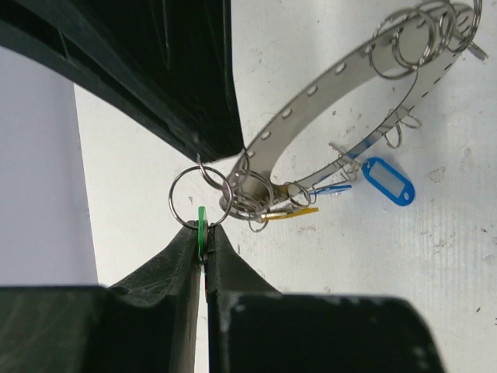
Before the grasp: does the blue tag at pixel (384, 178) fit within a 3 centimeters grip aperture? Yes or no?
Yes.
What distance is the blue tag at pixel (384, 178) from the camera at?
Its depth is about 27.4 centimeters.
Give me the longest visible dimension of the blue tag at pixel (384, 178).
Approximately 4.5 centimeters.
